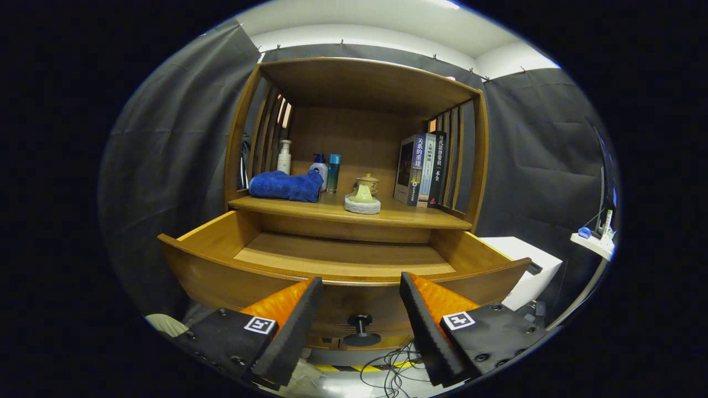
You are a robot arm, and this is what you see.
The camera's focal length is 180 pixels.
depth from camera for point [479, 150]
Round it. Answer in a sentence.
Point [479, 150] is at a depth of 12 in.
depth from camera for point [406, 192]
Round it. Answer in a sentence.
Point [406, 192] is at a depth of 20 in.
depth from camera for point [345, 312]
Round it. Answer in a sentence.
Point [345, 312] is at a depth of 6 in.
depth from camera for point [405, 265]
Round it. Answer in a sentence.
Point [405, 265] is at a depth of 15 in.
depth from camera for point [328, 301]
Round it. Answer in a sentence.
Point [328, 301] is at a depth of 6 in.
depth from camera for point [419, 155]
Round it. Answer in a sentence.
Point [419, 155] is at a depth of 19 in.
